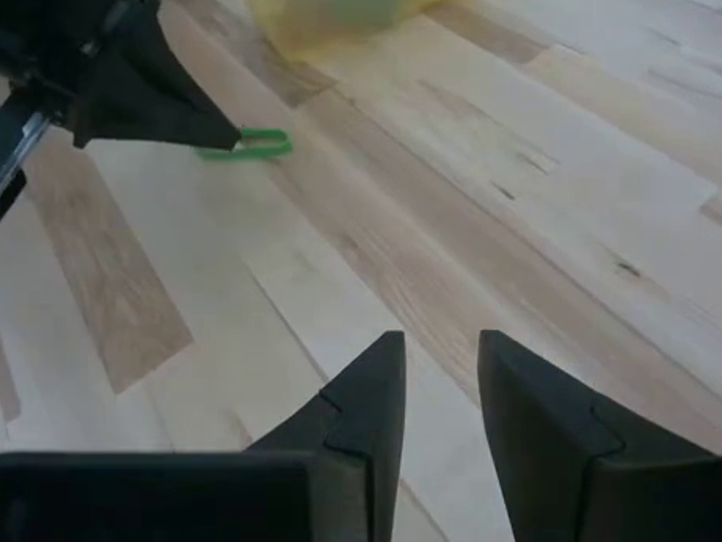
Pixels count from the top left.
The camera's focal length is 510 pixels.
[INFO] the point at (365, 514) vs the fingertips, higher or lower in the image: lower
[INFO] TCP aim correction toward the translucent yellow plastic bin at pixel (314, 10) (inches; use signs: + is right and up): [-2.7, +3.8]
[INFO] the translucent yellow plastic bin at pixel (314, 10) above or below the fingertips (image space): above
